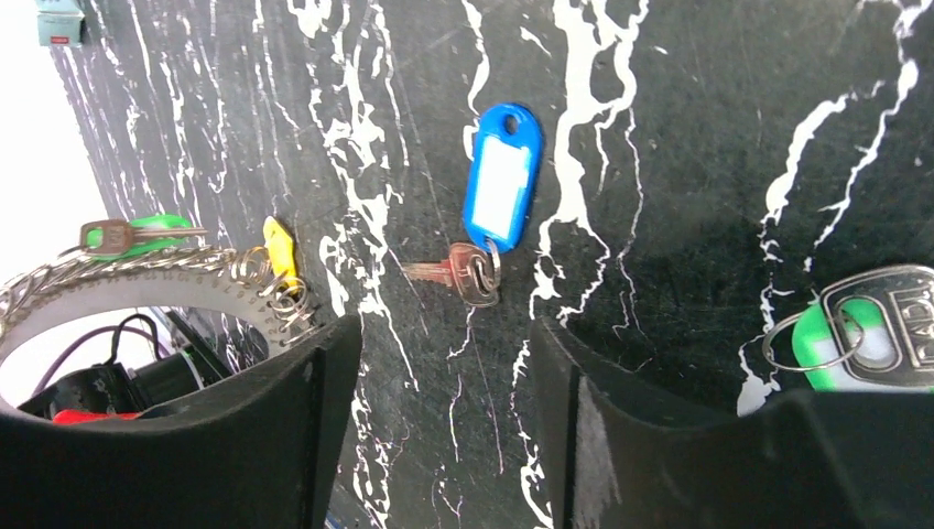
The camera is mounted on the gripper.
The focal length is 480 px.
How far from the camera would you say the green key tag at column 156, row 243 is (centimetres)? approximately 23.1 cm
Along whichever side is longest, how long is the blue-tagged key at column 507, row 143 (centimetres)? approximately 4.4 cm
